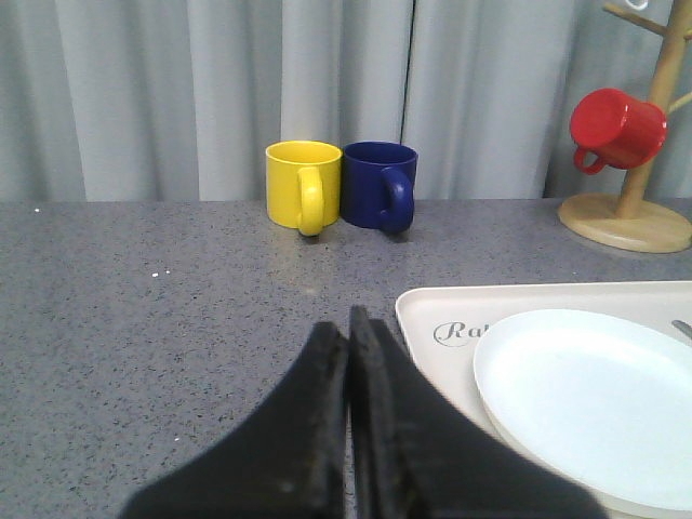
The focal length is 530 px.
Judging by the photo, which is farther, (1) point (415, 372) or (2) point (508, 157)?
(2) point (508, 157)

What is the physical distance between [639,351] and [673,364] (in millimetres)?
23

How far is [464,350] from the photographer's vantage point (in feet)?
1.39

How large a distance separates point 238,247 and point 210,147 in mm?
154

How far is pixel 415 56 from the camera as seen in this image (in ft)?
2.04

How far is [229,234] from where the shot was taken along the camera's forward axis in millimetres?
596

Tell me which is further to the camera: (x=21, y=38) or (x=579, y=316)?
(x=21, y=38)

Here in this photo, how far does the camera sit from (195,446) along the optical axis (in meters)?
0.33

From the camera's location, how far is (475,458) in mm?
66

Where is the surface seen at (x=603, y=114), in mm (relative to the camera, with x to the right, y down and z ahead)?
(263, -124, 547)

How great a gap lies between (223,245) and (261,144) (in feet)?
0.55

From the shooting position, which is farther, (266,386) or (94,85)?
(94,85)

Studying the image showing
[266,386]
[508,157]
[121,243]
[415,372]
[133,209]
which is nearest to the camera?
[415,372]

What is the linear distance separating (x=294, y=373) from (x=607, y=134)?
0.54m

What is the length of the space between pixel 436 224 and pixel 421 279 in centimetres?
13.9

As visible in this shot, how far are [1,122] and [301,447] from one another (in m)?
0.70

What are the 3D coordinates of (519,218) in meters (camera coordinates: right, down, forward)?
(0.215, -0.020, 0.662)

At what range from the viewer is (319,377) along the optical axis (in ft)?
0.30

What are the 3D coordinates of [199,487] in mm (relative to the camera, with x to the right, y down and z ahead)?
(-17, 28, 60)

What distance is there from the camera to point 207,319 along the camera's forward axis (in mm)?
448

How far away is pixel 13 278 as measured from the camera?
49.7cm

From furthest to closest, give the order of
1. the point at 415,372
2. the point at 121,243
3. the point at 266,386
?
1. the point at 121,243
2. the point at 266,386
3. the point at 415,372

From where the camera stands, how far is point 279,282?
50.5 centimetres
